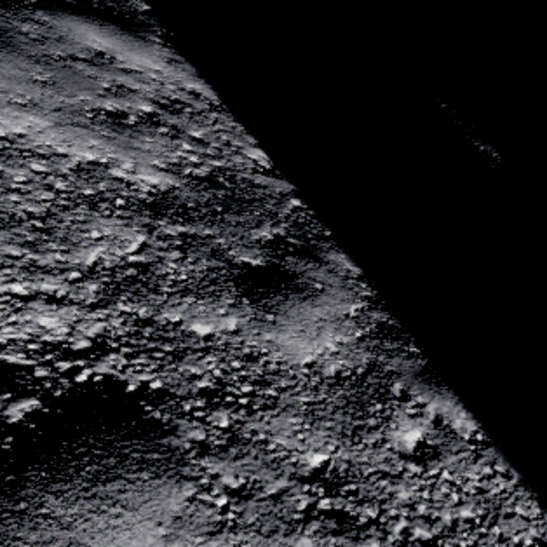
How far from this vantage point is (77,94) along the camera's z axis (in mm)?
3487

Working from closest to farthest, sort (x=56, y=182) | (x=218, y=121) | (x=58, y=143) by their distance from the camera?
(x=56, y=182) → (x=58, y=143) → (x=218, y=121)

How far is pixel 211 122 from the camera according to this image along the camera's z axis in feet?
13.3

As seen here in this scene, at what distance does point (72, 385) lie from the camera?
186 cm

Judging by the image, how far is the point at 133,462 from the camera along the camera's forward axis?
173 centimetres

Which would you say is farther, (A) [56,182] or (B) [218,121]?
(B) [218,121]

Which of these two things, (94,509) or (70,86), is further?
(70,86)

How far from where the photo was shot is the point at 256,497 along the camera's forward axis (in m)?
1.83

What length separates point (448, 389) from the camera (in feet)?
9.36

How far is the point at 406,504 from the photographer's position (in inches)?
83.0

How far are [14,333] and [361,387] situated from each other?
1.49 m

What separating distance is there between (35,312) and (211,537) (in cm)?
104

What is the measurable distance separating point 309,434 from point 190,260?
1037mm

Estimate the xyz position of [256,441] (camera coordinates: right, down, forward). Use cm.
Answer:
(-6, 64, 202)

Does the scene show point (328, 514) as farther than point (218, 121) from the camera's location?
No

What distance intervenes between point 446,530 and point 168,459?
116cm

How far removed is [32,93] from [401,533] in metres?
2.96

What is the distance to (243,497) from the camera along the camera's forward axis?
180 cm

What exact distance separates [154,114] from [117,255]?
156 centimetres

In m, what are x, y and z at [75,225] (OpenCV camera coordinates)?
(-0.88, -0.20, 2.52)

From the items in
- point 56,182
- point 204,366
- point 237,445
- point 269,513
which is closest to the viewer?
point 269,513

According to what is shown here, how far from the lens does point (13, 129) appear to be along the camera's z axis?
9.45ft

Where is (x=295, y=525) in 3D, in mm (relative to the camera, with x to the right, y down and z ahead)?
(74, 868, 1807)
